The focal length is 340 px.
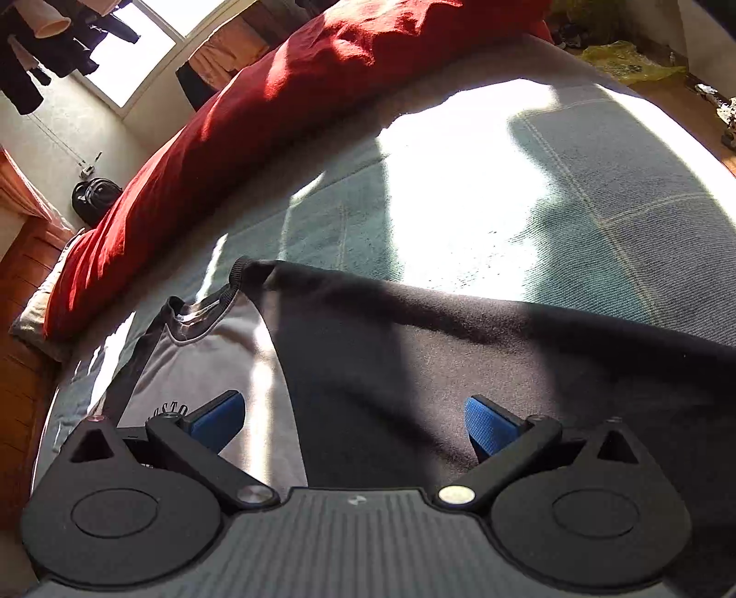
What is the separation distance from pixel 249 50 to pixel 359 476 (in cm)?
166.5

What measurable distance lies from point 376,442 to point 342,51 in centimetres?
48.1

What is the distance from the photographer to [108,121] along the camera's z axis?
5.786 ft

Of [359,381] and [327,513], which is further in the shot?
[359,381]

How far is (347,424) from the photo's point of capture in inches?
7.35

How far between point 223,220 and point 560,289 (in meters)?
0.471

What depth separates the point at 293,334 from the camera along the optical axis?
0.250m

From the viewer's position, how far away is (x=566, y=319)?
143 mm

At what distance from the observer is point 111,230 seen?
724 millimetres

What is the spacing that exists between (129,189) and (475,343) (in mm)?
1067

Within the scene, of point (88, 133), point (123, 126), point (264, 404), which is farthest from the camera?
point (123, 126)

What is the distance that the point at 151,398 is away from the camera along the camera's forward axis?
334 mm

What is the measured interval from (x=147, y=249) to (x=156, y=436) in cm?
68.7

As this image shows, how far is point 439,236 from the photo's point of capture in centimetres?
22.5

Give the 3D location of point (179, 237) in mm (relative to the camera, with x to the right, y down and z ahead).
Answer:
(-350, -157, 604)

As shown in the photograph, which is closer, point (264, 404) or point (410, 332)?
point (410, 332)

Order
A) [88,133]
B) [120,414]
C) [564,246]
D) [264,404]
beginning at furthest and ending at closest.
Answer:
[88,133], [120,414], [264,404], [564,246]

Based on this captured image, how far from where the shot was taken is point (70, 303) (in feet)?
2.732

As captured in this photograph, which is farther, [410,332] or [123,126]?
[123,126]

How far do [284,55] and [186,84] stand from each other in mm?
1345

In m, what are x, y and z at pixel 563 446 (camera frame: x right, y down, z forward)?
(0.054, 0.034, 0.073)

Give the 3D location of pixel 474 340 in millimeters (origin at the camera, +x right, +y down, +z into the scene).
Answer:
(61, 12, 170)

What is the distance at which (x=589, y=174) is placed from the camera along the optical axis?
177 millimetres
